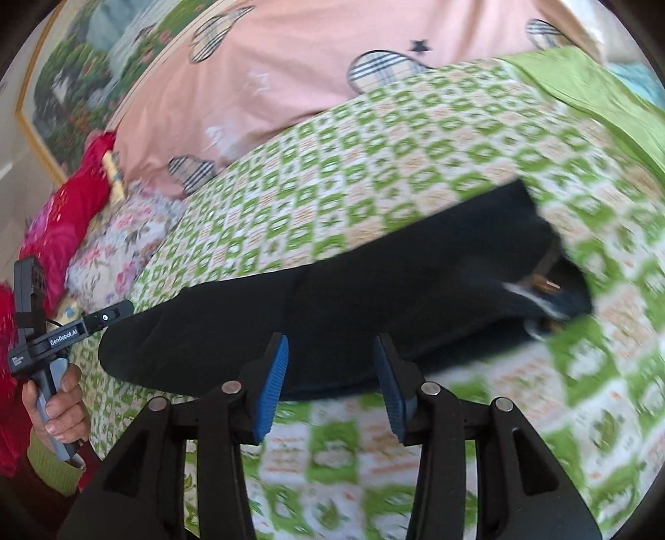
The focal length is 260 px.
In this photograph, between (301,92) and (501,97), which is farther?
(301,92)

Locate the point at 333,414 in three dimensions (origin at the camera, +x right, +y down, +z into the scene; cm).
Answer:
(0.3, 9.5, 15.5)

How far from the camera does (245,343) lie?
22.5 cm

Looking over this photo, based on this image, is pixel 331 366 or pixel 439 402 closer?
pixel 439 402

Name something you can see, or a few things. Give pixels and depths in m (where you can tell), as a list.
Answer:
- plain green cloth (603,92)
- button (549,287)
- pants (353,299): 0.190 m

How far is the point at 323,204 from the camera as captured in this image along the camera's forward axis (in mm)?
334

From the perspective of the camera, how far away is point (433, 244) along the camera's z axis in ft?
0.57

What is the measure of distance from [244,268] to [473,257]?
0.891 feet

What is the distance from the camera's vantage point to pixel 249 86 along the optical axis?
1.395 feet

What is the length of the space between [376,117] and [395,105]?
4.3 cm

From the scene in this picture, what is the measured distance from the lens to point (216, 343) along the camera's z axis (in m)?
0.24

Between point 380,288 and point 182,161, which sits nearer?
point 380,288

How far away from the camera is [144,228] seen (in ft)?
1.84

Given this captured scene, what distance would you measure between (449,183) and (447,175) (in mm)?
18

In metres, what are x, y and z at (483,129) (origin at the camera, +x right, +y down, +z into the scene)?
(0.196, -0.183, 0.243)

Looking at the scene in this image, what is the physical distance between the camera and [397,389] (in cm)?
7.7

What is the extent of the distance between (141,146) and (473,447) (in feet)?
2.79

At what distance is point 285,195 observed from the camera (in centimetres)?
39.9
